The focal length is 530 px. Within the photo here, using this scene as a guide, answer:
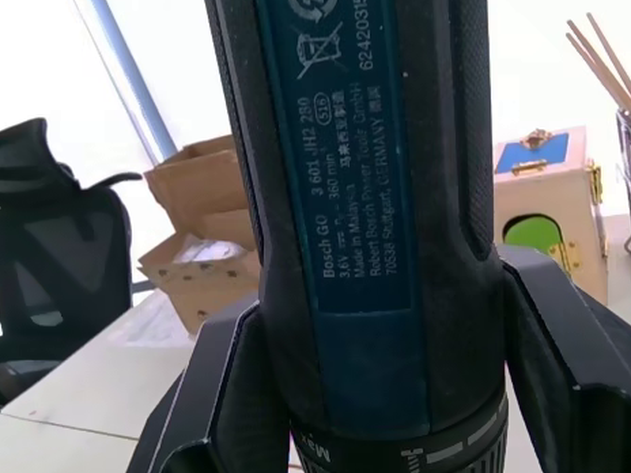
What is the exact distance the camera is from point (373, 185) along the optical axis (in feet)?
0.209

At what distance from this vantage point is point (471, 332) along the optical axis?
0.234 feet

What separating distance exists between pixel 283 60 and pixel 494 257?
0.127 ft

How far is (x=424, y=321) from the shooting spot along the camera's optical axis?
6.9cm

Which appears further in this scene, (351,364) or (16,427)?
(16,427)

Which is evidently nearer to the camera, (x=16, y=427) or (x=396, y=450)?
(x=396, y=450)

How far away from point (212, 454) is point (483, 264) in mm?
42

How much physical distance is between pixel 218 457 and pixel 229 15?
0.170 ft

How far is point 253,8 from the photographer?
62 millimetres

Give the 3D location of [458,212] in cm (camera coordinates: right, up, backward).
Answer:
(1.8, 0.3, -6.7)

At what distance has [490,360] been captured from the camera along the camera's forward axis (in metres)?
0.074

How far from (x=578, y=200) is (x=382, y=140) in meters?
0.391

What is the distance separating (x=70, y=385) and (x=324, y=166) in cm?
67.4

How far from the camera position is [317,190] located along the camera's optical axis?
6.5 cm

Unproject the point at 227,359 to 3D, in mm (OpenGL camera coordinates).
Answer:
(-12, -17, -75)

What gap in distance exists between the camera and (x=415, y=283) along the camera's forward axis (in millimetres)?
68

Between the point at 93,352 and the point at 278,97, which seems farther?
the point at 93,352

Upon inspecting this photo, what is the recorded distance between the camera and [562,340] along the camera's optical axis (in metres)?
0.062

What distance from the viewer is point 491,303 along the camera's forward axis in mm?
73

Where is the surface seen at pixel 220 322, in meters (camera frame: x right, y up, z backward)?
(-0.014, -0.013, -0.083)

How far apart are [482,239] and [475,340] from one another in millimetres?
14
